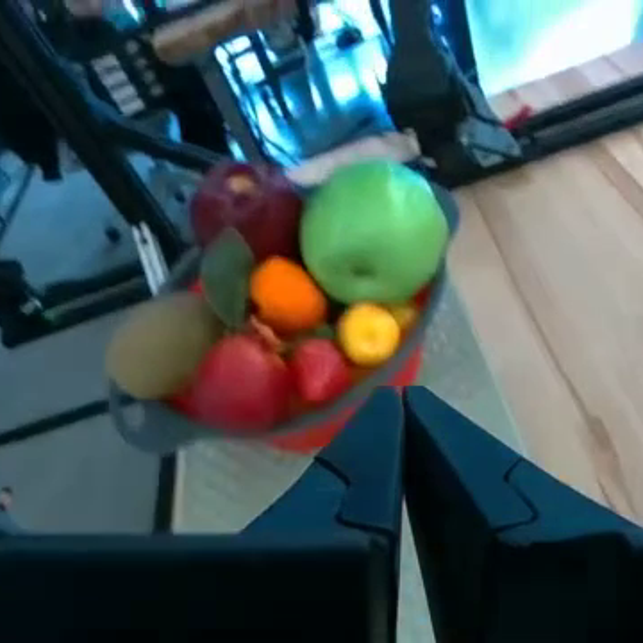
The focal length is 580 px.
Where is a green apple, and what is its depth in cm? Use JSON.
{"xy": [372, 225], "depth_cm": 28.6}
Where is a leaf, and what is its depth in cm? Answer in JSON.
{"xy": [229, 261], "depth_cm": 30.6}
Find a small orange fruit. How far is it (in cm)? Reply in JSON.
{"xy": [290, 300], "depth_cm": 30.0}
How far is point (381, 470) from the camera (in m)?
0.07
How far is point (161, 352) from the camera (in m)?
0.31
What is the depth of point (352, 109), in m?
2.64
